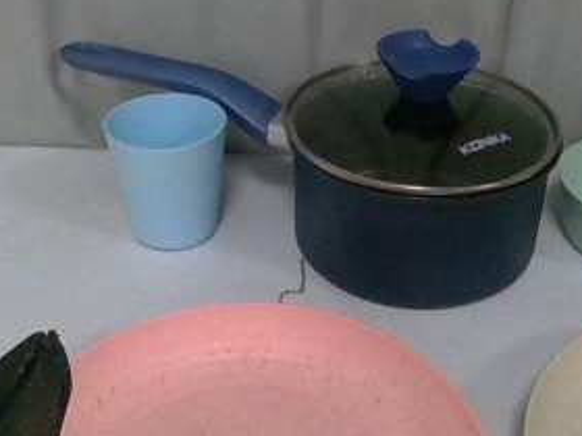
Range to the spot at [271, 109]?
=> roughly 55.4 cm
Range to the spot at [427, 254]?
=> roughly 48.1 cm
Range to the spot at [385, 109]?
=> roughly 51.7 cm
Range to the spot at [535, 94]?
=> roughly 59.1 cm
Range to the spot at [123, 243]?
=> roughly 56.4 cm
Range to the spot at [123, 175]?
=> roughly 52.2 cm
